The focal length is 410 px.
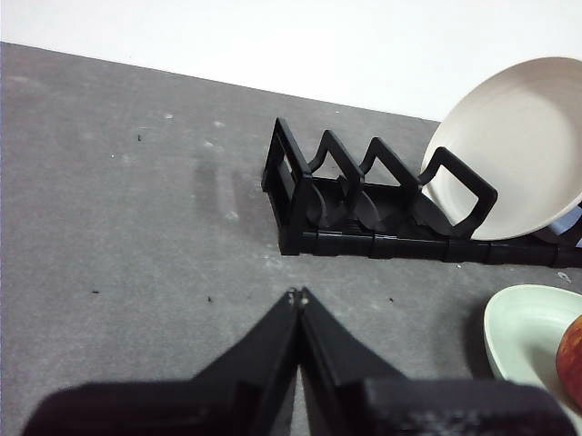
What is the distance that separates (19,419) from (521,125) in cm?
48.3

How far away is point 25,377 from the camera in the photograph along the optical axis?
0.215 meters

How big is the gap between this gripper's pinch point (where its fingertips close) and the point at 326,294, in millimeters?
197

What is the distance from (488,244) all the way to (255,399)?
15.61 inches

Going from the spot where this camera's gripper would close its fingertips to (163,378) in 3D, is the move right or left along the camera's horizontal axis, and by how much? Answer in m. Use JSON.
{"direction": "left", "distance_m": 0.075}

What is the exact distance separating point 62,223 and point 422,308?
29.2 centimetres

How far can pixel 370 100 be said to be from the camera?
0.802 meters

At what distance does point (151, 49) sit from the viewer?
673mm

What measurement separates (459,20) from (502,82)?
350mm

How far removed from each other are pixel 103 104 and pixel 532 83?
49.7cm

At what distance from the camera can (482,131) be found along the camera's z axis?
0.472 m

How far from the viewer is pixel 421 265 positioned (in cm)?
39.3

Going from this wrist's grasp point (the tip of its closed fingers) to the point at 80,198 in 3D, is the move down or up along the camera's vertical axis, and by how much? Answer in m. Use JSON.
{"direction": "up", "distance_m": 0.044}

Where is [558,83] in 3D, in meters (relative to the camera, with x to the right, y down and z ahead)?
(0.261, -0.136, 0.414)

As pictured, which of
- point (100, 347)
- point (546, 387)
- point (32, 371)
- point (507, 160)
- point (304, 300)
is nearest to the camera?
point (304, 300)

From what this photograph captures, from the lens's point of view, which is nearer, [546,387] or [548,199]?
[546,387]

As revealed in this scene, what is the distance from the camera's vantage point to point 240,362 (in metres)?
0.085

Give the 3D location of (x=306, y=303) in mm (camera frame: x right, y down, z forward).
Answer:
(3, 24, 116)

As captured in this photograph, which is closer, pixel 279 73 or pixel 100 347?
pixel 100 347

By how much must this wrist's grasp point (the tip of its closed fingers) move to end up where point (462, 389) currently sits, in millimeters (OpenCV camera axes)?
(22, -4, -77)

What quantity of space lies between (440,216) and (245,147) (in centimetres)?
24.7

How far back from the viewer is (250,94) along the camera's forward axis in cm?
70.2

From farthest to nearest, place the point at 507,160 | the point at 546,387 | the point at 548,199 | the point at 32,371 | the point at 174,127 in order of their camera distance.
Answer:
1. the point at 174,127
2. the point at 507,160
3. the point at 548,199
4. the point at 546,387
5. the point at 32,371

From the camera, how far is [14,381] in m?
0.212

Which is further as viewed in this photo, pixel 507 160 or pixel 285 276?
pixel 507 160

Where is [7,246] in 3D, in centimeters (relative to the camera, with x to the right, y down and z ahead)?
(-19.9, 1.9, 28.5)

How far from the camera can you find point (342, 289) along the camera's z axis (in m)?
0.337
